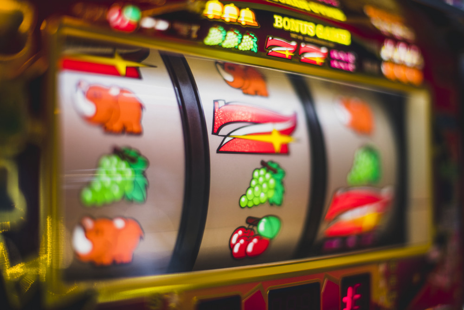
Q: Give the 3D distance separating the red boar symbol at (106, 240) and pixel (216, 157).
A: roughly 0.081 meters
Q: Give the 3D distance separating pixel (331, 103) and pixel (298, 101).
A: roughly 0.035 meters
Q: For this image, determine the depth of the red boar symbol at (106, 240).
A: roughly 0.196 meters
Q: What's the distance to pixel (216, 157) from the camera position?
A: roughly 0.223 meters
